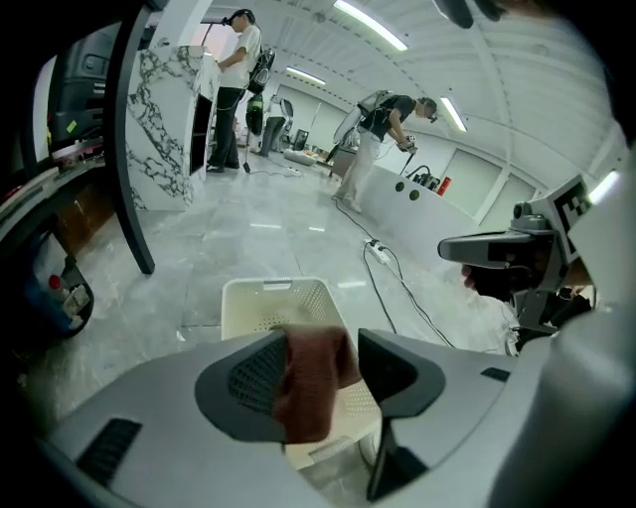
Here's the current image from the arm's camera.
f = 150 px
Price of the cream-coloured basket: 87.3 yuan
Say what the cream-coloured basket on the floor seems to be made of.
It seems to be made of plastic.

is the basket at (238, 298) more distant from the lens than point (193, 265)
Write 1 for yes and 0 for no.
0

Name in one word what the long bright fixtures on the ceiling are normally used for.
Lighting

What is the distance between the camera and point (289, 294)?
~38.2 centimetres.

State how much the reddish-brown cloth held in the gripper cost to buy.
Can't tell from the photo.

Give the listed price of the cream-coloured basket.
The basket's listed price is 87.3 yuan.

